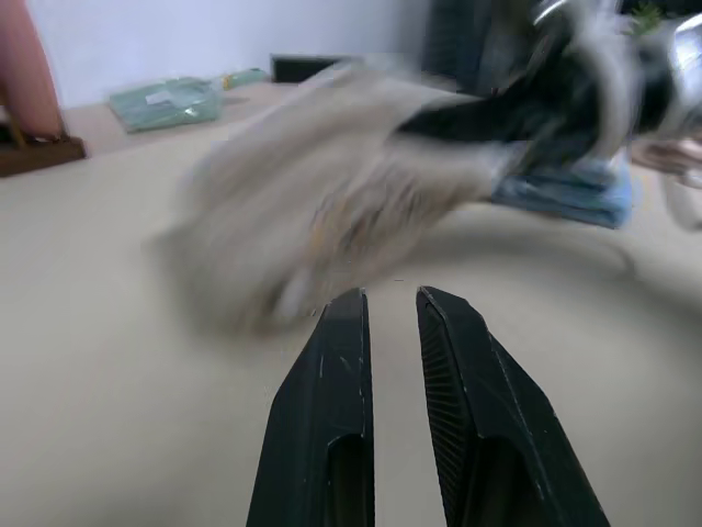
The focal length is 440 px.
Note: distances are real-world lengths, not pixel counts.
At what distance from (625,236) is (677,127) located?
148 mm

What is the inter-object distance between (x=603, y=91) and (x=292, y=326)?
19.0 cm

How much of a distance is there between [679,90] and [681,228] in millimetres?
203

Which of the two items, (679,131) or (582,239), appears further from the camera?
(582,239)

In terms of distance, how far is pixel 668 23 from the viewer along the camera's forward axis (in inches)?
8.80

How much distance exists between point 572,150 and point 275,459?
223 millimetres

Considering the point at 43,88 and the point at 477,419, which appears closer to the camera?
the point at 477,419

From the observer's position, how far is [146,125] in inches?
20.05

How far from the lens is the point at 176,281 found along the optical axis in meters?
0.25

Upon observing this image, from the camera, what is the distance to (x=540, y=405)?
6.3cm

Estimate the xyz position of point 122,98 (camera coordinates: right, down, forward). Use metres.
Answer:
(-0.308, -0.223, 0.575)

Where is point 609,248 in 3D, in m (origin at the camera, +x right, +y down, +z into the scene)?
(0.196, -0.012, 0.328)

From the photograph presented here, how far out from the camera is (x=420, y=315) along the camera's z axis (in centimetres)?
9.2

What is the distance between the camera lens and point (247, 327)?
0.724 ft

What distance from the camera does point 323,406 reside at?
0.201 feet

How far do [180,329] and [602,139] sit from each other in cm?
23.4

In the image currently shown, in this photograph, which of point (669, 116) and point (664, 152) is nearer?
point (669, 116)

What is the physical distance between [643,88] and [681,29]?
1.50 inches

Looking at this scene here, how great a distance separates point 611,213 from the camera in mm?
359

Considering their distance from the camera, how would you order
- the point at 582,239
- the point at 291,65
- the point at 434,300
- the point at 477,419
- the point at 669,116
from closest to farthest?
the point at 477,419, the point at 434,300, the point at 669,116, the point at 582,239, the point at 291,65

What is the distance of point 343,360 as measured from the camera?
6.8cm

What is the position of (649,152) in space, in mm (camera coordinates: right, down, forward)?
(352, -133, 506)

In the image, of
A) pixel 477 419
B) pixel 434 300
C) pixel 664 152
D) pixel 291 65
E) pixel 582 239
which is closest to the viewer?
pixel 477 419
